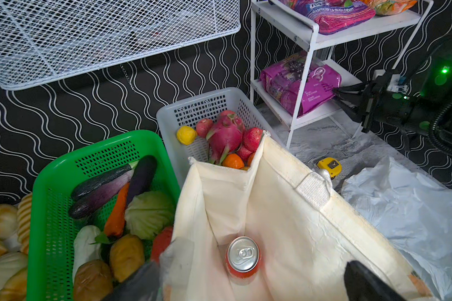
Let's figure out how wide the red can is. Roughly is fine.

6 cm

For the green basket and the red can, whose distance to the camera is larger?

the green basket

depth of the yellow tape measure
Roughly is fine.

57 cm

